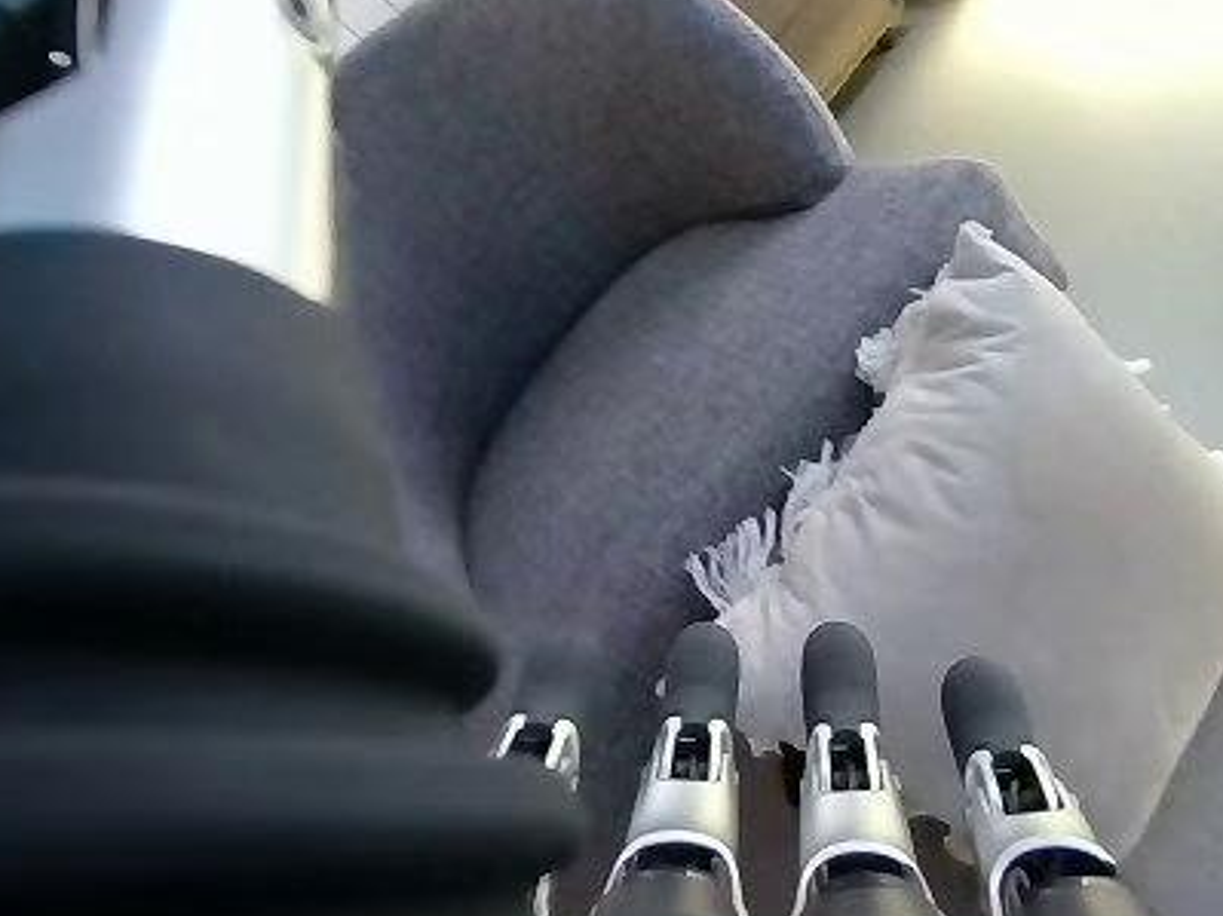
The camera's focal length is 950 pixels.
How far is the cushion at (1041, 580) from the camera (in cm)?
68.1
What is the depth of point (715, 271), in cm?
95.8
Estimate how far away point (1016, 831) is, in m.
0.121
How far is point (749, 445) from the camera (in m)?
0.748
